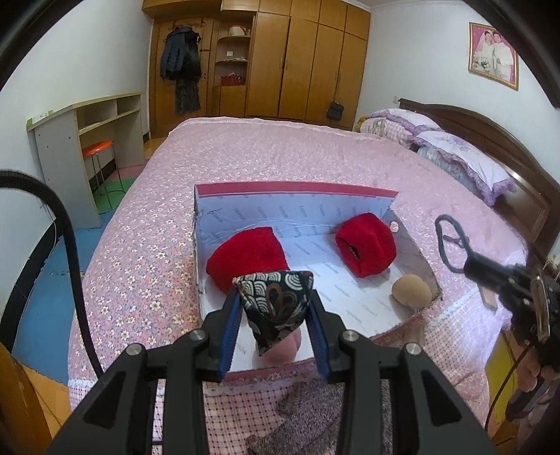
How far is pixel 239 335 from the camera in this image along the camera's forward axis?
0.191 metres

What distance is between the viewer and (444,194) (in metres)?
0.643

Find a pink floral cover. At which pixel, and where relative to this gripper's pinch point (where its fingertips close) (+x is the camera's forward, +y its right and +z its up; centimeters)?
[280, 154], offset (49.8, 3.0, 29.8)

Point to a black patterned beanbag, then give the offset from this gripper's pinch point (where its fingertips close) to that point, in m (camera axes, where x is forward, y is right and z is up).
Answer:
(277, 305), offset (-0.033, 0.003, 0.004)

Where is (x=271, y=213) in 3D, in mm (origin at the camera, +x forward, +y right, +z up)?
(246, 0, 30)

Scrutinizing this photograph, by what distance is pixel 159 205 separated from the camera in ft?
1.088

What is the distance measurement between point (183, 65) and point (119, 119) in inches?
53.46

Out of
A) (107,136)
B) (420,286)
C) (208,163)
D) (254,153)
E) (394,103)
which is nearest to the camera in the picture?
(420,286)

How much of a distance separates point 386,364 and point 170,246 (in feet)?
0.856

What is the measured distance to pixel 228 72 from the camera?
2.277 metres

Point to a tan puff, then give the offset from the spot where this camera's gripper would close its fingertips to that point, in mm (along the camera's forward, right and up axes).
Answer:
[411, 289], offset (86, 173, -27)

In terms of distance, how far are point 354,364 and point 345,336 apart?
0.045 feet

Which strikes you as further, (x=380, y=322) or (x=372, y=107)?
(x=372, y=107)

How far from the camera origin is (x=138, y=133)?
1540 mm

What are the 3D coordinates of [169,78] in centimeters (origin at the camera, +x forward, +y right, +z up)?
(211.6, -141.9, 225.3)

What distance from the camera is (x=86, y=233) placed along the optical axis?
0.931 m

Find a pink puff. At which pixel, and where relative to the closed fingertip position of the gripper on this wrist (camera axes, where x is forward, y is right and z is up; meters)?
(284, 347), offset (0.026, 0.011, -0.051)

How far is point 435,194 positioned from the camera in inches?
24.11

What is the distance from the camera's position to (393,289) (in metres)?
0.239

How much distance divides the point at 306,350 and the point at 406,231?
21.7 cm

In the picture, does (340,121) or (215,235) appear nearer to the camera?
(215,235)
